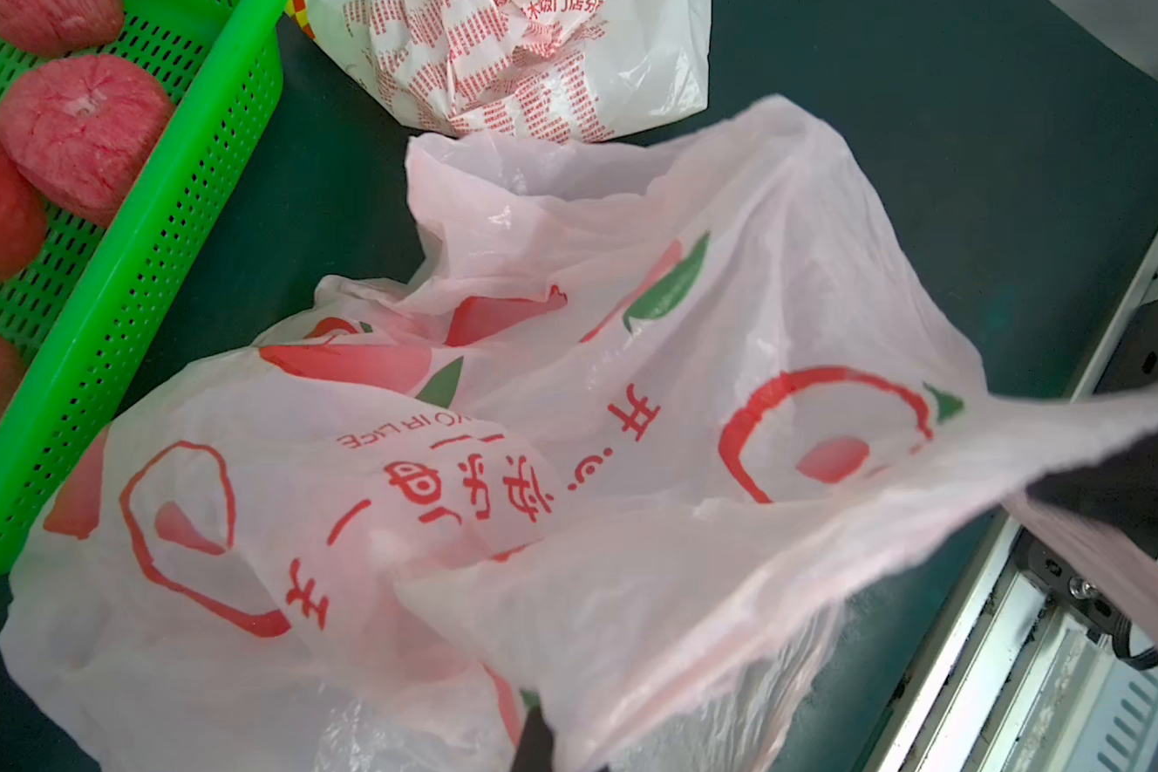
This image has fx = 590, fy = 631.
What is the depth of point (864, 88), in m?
0.390
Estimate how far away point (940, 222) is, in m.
0.380
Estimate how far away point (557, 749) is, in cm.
8.2
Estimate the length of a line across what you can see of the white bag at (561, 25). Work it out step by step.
Physical span ≈ 22.3 cm
Edge pixels: (302, 25), (708, 25)
Span in the image = 708 - 302 = 406 px
